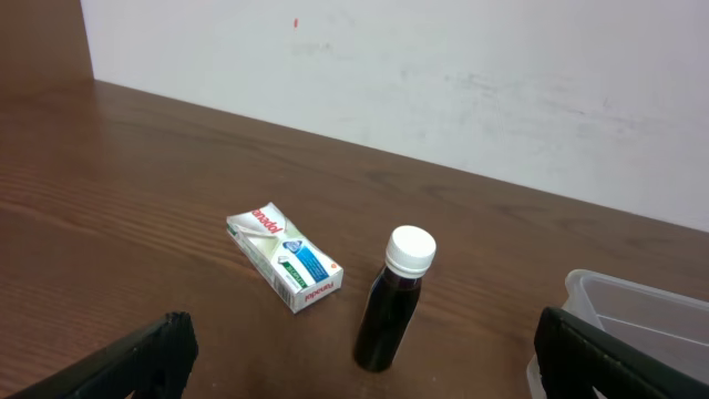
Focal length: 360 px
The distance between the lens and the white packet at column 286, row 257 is 304 mm.
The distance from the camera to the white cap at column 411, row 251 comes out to 218 mm.
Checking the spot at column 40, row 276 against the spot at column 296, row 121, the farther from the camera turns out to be the spot at column 296, row 121.
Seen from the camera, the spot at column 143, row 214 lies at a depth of 365 mm.
